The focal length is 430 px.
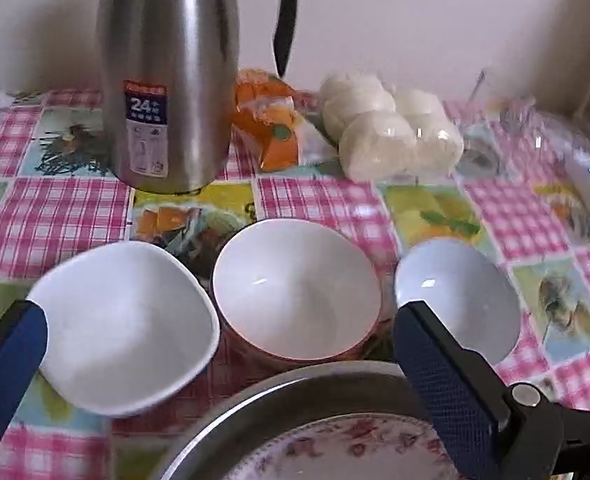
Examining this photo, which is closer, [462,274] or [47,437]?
[47,437]

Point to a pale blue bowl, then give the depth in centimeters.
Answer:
(460, 298), 34.7 centimeters

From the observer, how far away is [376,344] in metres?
0.330

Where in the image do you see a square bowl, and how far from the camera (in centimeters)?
[128,330], 29.1 centimeters

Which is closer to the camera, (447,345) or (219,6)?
(447,345)

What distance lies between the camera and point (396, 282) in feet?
0.993

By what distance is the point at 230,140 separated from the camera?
42.0cm

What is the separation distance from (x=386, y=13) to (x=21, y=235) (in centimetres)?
51.0

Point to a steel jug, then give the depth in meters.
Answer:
(174,54), 0.292 meters

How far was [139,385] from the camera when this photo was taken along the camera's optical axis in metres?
0.266

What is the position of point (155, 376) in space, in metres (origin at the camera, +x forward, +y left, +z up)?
(0.273, 0.092, -0.096)

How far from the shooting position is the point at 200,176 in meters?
0.392

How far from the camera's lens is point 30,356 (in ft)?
0.290

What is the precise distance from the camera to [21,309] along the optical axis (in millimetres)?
88

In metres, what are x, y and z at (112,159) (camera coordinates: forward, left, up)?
(0.380, 0.174, 0.076)

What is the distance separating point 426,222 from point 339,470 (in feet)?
0.881

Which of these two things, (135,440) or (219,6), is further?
(219,6)

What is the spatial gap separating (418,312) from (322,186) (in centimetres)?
33.1

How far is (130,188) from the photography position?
38.5cm

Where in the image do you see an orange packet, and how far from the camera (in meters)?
(268,124), 0.414 meters

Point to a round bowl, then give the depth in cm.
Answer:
[296,288], 34.0 cm

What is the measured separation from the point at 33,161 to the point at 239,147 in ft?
0.731
